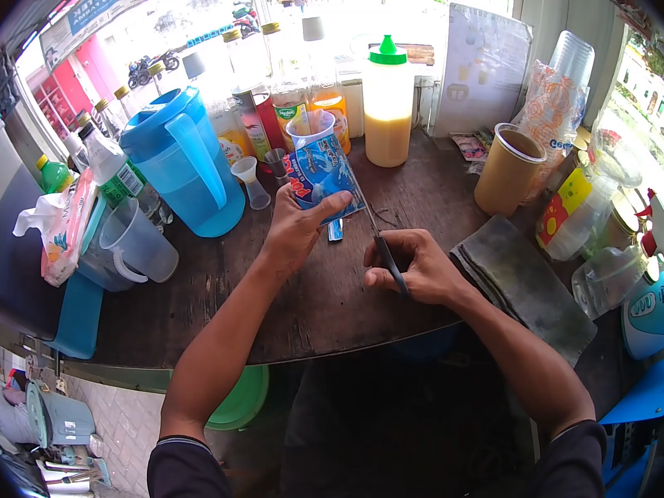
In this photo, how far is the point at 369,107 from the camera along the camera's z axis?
1.182 ft

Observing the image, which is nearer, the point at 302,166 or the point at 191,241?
the point at 302,166

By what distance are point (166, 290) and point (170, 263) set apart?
48 millimetres

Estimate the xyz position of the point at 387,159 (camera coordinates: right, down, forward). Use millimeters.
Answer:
(96, -155, 421)

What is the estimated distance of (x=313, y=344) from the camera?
0.30m

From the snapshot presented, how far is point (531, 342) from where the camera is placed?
0.685 feet

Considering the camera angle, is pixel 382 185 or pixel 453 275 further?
pixel 382 185

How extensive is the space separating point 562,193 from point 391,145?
0.971 feet

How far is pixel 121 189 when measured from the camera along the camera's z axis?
310mm

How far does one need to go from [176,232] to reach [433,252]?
1.470 feet

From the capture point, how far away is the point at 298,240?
0.28 m

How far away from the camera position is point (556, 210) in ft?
0.90

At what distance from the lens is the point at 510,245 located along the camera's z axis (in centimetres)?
32.1

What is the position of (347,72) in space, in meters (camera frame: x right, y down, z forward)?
(0.024, -0.282, 0.340)

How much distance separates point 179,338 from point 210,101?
1.273ft

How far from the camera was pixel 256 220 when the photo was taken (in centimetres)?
42.0

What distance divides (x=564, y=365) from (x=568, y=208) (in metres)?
0.22

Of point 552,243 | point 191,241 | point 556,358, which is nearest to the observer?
point 556,358

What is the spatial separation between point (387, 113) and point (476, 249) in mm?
247

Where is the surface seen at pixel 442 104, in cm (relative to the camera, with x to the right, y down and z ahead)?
(21.3, -28.0, 40.2)

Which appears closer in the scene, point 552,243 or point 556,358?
point 556,358

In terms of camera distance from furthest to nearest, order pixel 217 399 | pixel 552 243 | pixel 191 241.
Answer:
pixel 191 241 > pixel 552 243 > pixel 217 399

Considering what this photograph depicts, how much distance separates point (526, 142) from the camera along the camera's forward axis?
11.01 inches
